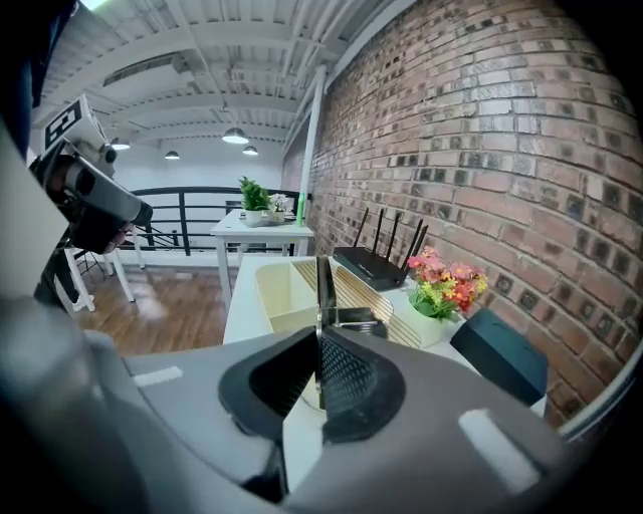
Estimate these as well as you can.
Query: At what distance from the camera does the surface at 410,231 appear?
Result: 21.1 in
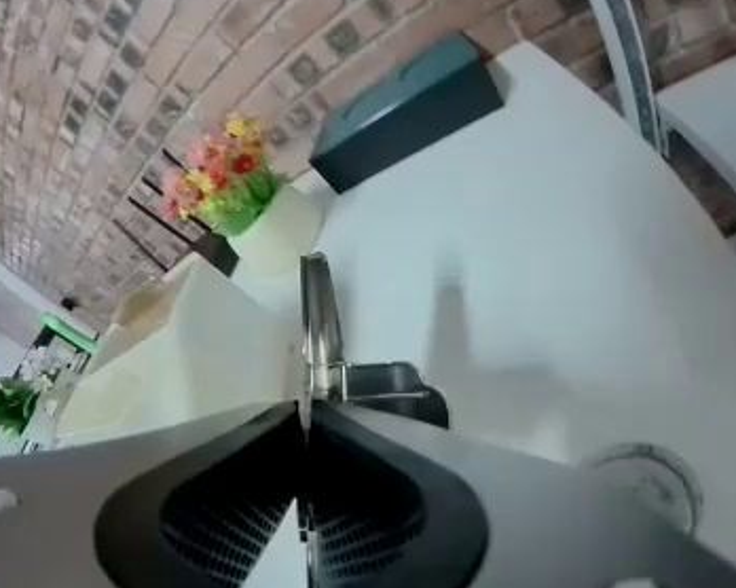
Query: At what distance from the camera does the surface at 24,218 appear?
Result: 30.4 in
